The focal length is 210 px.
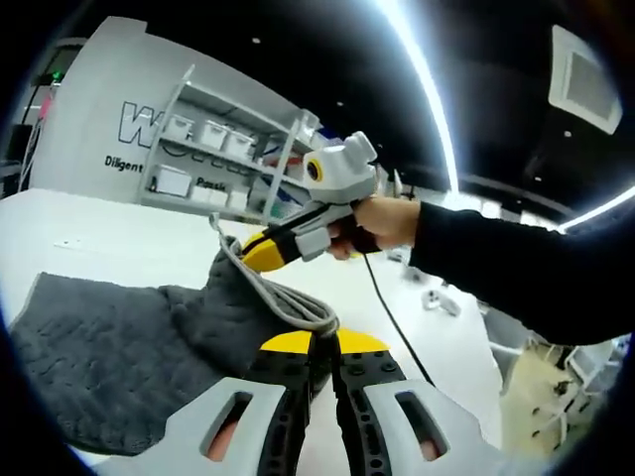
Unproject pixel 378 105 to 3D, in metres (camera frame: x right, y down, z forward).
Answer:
(0.874, -2.008, 2.682)

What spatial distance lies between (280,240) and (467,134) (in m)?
3.799

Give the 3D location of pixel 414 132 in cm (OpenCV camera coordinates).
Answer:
(164.6, -185.5, 314.2)

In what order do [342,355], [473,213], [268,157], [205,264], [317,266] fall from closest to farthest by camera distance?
[342,355] < [473,213] < [205,264] < [317,266] < [268,157]

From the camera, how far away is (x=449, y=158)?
10.345ft

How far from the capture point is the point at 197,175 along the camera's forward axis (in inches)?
89.14

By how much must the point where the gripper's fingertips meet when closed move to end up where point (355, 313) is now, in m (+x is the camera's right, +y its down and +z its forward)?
(0.068, 0.095, 0.255)

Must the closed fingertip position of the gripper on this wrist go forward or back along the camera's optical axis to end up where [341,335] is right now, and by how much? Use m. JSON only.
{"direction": "back", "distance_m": 0.026}

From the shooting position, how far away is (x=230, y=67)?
197.9cm

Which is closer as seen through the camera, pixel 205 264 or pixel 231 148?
pixel 205 264

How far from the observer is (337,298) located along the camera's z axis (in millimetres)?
434

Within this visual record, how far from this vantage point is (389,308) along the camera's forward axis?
0.450 meters

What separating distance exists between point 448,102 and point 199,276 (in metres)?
3.193

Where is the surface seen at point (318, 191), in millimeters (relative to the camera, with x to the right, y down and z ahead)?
(-3, -56, 259)

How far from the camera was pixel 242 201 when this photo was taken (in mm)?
2530

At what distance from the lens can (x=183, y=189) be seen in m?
1.885

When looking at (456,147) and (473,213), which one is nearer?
(473,213)

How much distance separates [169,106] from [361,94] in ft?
8.148

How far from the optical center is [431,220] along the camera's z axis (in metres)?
0.248

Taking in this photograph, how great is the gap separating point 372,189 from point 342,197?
4.1 centimetres

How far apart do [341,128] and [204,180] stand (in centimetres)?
272.5

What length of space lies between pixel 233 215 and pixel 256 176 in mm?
670

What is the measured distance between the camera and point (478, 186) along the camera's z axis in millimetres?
4160

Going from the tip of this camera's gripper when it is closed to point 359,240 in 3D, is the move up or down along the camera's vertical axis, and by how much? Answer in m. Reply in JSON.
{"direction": "up", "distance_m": 0.046}

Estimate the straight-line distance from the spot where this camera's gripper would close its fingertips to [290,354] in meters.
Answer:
0.047

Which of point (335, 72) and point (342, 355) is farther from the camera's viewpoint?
point (335, 72)

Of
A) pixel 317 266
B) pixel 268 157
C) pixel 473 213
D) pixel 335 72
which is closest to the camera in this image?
pixel 473 213
